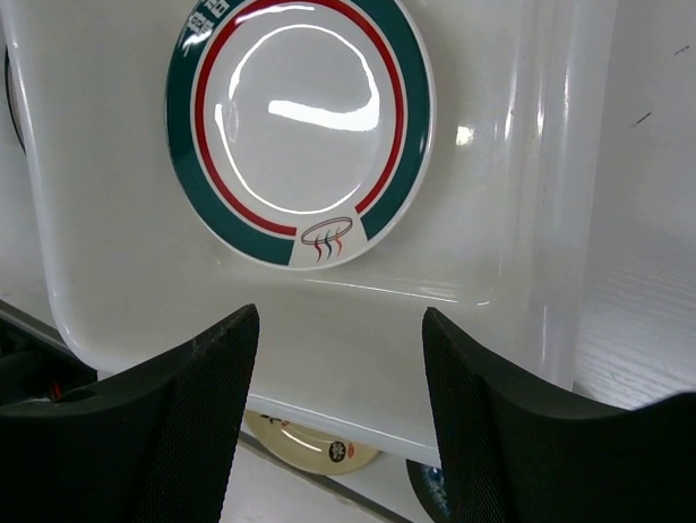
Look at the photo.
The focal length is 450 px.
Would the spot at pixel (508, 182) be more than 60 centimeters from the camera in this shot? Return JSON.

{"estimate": false}

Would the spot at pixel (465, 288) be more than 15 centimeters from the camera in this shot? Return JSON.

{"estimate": true}

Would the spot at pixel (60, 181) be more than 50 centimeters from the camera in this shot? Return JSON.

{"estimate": false}

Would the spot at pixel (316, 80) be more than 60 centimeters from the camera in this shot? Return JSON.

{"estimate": false}

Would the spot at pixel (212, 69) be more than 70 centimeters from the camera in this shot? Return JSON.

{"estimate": false}

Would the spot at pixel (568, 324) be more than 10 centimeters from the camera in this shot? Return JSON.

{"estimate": true}

